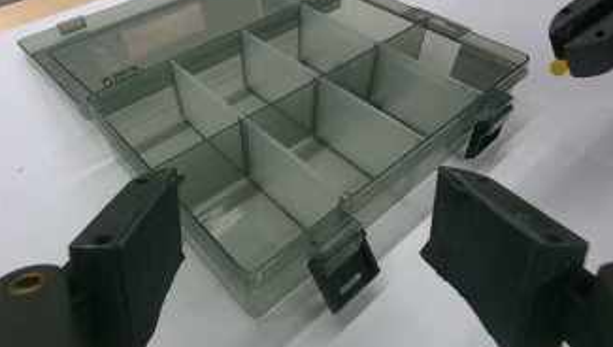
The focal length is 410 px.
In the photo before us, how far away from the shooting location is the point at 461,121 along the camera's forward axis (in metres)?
0.194

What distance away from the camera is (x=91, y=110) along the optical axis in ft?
0.624

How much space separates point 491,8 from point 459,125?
0.743 ft

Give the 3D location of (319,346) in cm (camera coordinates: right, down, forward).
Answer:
(0.5, 6.7, 16.0)

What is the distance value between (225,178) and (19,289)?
0.143 metres

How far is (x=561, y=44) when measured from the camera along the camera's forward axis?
178 mm

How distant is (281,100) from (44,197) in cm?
13.1

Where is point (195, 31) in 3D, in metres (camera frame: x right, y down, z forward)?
(-0.085, -0.109, 0.305)

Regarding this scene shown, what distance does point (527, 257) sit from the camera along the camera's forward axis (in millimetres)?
69

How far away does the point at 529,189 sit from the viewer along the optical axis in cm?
22.2

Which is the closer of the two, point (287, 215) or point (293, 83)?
point (287, 215)

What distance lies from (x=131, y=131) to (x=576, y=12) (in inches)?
8.68

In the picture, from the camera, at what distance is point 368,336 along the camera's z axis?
164 mm

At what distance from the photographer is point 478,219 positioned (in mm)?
79

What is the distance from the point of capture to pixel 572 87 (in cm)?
28.9

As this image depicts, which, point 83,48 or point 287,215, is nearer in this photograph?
point 287,215

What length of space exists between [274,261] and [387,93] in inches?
5.43

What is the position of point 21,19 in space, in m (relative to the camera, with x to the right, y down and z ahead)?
(-0.263, -0.142, 0.355)

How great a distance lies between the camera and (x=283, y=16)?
0.254m

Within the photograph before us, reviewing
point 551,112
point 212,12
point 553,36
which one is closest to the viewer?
point 553,36

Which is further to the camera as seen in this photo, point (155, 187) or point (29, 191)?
point (29, 191)

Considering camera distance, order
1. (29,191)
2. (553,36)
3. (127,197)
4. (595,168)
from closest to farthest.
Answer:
1. (127,197)
2. (553,36)
3. (29,191)
4. (595,168)
